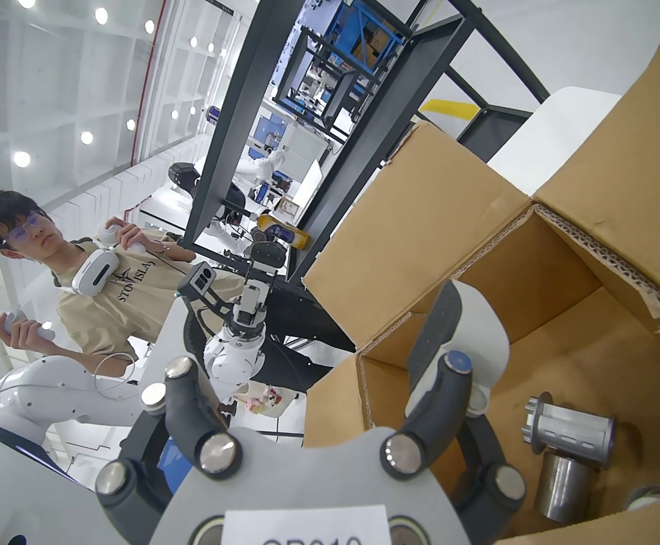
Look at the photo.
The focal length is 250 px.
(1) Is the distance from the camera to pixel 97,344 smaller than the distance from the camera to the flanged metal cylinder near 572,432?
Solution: no
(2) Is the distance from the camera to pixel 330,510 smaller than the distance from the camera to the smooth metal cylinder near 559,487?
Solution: yes
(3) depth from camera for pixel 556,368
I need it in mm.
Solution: 250
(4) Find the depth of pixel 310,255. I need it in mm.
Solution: 719
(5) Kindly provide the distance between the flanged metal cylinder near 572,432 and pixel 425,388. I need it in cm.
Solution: 22.6
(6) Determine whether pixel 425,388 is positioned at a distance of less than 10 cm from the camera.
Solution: yes
